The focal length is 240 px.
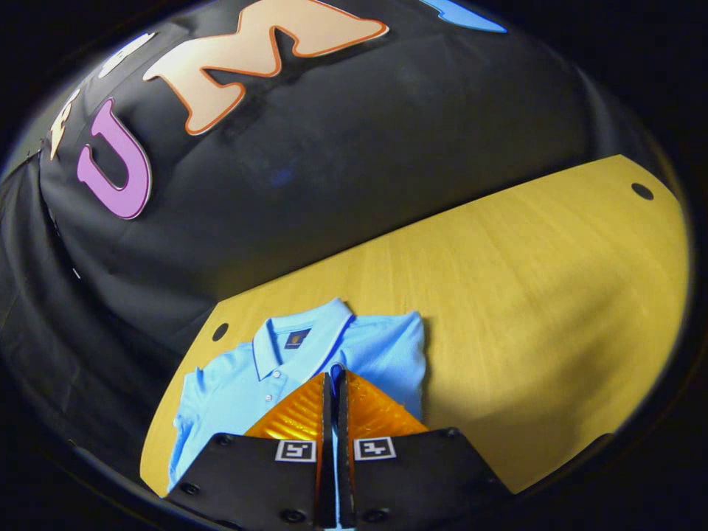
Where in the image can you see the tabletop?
[529,295]

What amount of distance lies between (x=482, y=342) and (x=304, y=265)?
0.341 meters

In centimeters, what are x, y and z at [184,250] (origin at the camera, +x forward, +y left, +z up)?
(41.0, 36.3, 4.0)

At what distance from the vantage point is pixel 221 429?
194mm

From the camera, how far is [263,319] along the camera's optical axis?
1.215ft

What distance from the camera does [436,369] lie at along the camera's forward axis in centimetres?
17.0

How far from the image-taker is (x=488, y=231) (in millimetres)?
259

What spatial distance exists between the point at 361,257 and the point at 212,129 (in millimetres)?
334

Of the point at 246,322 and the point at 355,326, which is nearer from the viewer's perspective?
the point at 355,326

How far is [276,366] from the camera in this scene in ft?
0.843

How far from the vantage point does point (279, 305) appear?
378mm

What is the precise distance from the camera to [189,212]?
13.75 inches

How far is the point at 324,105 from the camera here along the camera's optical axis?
24.4 cm

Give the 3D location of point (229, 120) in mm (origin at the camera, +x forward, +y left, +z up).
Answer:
(246, 176, 244)

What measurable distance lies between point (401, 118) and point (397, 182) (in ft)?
0.357

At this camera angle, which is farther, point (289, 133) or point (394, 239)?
point (394, 239)

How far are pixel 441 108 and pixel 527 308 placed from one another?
0.294m
